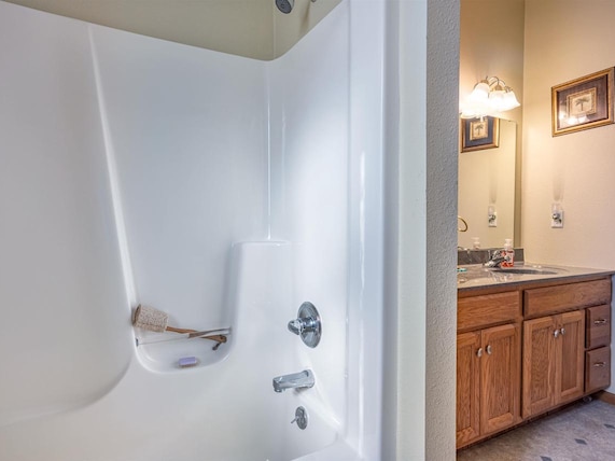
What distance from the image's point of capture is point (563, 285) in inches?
73.9

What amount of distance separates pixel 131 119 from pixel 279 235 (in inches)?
27.4

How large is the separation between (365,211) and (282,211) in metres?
0.63

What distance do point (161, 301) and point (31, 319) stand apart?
0.39 m

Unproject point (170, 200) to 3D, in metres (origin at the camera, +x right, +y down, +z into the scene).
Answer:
(-0.52, -0.11, 1.27)

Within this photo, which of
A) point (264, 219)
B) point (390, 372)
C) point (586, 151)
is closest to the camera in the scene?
point (390, 372)

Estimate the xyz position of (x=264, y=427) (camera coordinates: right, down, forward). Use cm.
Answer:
(-16, 71, 122)

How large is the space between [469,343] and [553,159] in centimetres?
163

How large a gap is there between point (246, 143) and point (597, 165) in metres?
2.20

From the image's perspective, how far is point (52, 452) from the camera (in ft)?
3.19

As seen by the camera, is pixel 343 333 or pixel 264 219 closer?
pixel 343 333

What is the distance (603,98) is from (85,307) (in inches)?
116

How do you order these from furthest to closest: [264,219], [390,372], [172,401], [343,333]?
[264,219], [172,401], [343,333], [390,372]

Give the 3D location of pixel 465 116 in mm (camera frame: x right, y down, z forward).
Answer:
(1050, -756, 2273)

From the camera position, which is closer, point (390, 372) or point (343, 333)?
point (390, 372)

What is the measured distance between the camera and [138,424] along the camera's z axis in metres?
1.07

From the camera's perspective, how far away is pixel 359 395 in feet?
2.54

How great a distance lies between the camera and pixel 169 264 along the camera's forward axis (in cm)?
126

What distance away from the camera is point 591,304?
6.61 feet

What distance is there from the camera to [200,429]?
3.75ft

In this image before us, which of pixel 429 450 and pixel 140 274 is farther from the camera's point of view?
pixel 140 274

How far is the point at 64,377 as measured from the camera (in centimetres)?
107

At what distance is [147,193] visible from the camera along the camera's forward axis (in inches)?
48.7
